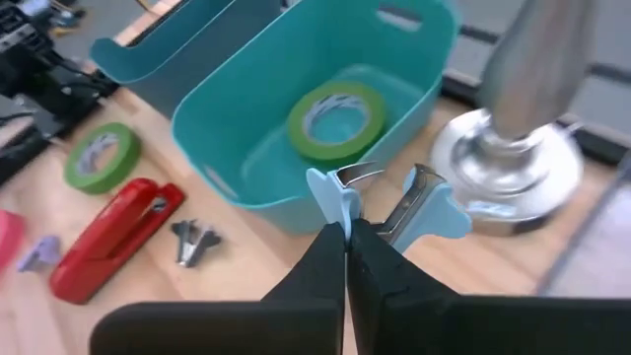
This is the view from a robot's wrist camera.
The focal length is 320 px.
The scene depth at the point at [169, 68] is 15 inches.
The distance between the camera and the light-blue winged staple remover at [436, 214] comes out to 5 inches.
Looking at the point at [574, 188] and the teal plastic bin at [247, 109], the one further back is the teal plastic bin at [247, 109].
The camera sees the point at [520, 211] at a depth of 11 inches.
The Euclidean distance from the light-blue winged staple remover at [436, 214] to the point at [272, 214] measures 7 inches.
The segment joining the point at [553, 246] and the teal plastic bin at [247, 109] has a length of 14 inches.
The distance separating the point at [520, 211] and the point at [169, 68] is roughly 16 inches.
